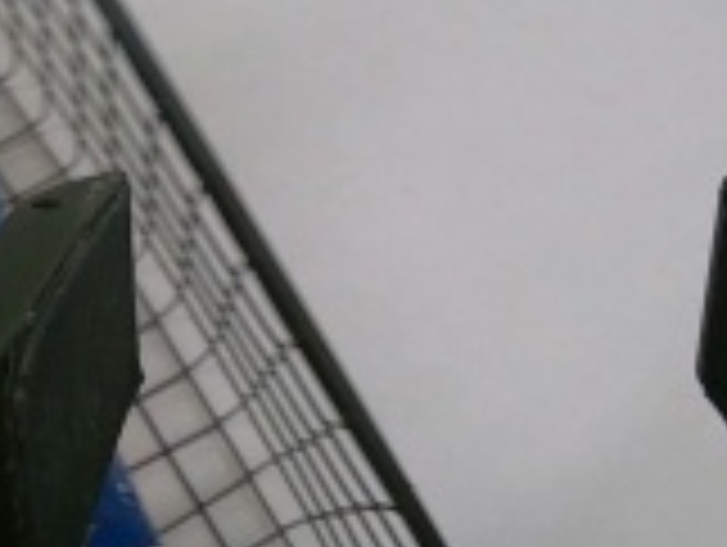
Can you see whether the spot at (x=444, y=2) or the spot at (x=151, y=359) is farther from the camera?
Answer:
spot at (x=444, y=2)
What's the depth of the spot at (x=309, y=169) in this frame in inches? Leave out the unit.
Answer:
9.4
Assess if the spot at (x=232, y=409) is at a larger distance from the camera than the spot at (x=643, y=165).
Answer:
No
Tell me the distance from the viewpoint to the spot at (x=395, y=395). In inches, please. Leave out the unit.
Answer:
8.9
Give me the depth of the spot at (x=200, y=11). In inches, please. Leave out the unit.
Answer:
9.6
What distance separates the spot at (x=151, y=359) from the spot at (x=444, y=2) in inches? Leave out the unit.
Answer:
4.8
